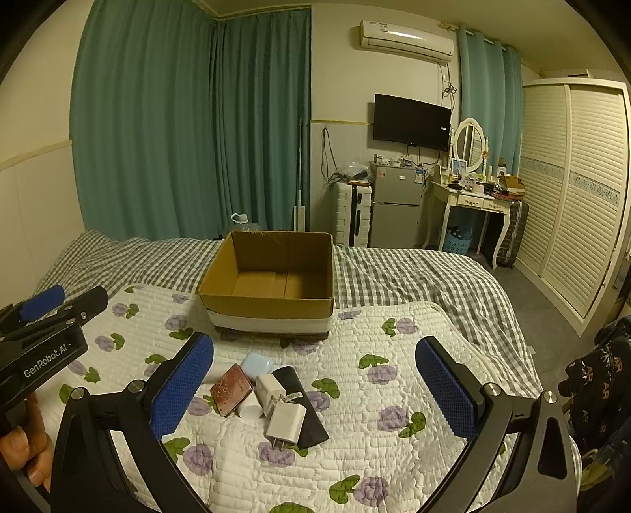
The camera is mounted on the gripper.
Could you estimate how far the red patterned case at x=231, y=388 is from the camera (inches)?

approximately 11.6 inches

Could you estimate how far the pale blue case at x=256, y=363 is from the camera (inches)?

approximately 14.1 inches

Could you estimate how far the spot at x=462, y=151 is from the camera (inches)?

approximately 68.6 inches

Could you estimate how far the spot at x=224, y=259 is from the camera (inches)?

approximately 17.8 inches

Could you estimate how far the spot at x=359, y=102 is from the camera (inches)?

approximately 68.1 inches

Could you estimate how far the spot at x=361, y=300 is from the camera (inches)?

approximately 19.4 inches

